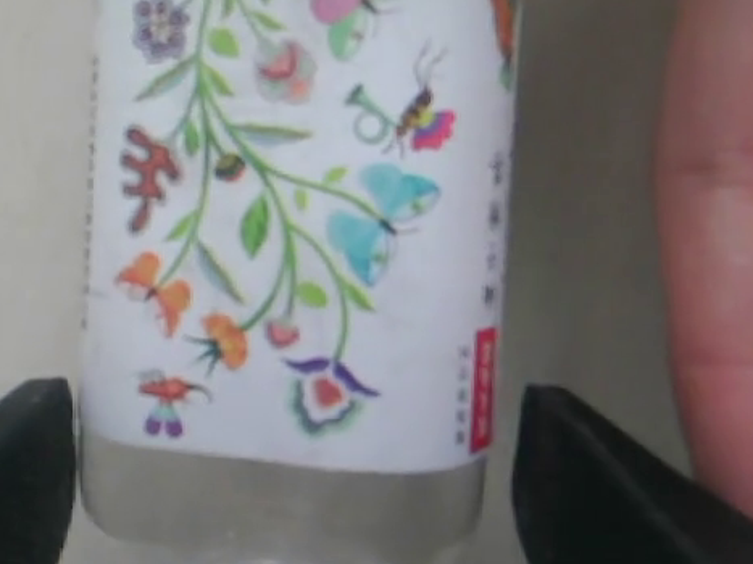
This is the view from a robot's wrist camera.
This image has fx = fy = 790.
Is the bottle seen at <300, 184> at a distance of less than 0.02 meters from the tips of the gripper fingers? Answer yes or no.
no

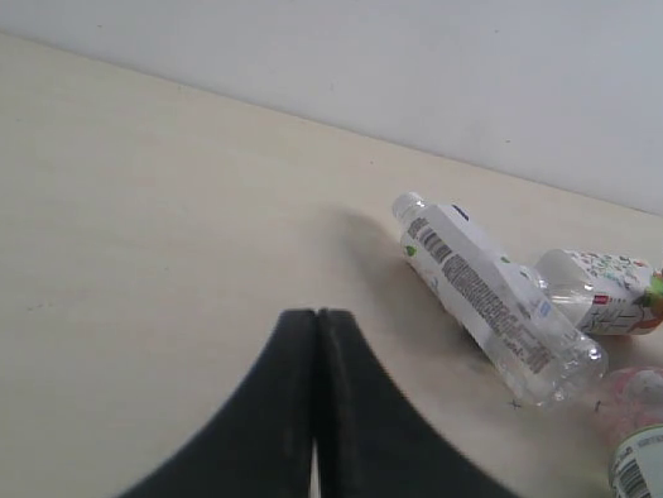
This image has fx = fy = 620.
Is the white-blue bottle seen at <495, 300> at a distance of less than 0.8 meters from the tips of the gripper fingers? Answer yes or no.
yes

